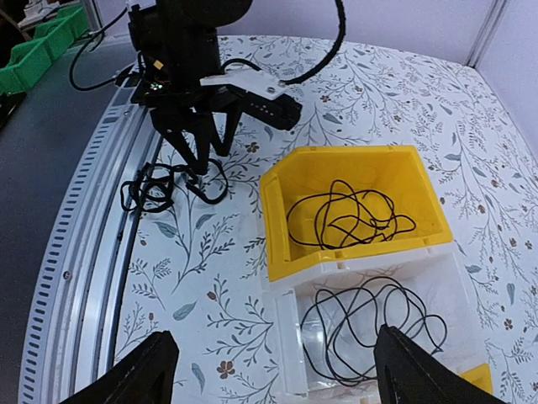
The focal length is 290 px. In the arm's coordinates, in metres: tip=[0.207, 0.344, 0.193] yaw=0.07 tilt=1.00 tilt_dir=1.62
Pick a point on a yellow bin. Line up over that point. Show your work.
Yellow bin: pixel (391, 170)
Where the gripper would land: (266, 356)
Offset right in the image ≈ 0.147 m
Offset up in the image ≈ 0.191 m
Image right, in the arm's axes = (cos(yaw), sin(yaw)) = (cos(0.07), sin(0.07)) = (0.998, 0.070)
Image up, in the arm's axes = (-sin(yaw), cos(yaw)) = (-0.070, 0.998)
Move = offset right · image right + offset up · image up = 0.147 · (0.998, 0.070) + 0.191 · (-0.070, 0.998) = (0.133, 0.201) m
Target = tip + move = (0.207, 0.344) + (0.133, 0.201) = (0.340, 0.545) m
Distance to move = √(0.133² + 0.201²) = 0.241 m
Already lined up (within 0.02 m)? 0.241 ≥ 0.02, so no
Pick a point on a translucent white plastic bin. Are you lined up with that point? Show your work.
Translucent white plastic bin: pixel (429, 271)
Where the gripper would land: (266, 356)
Offset right in the image ≈ 0.168 m
Offset up in the image ≈ 0.069 m
Image right, in the arm's axes = (cos(yaw), sin(yaw)) = (cos(0.07), sin(0.07)) = (0.998, 0.070)
Image up, in the arm's axes = (-sin(yaw), cos(yaw)) = (-0.070, 0.998)
Move = offset right · image right + offset up · image up = 0.168 · (0.998, 0.070) + 0.069 · (-0.070, 0.998) = (0.163, 0.081) m
Target = tip + move = (0.207, 0.344) + (0.163, 0.081) = (0.370, 0.425) m
Distance to move = √(0.163² + 0.081²) = 0.182 m
Lined up (within 0.02 m)? 0.182 ≥ 0.02, so no
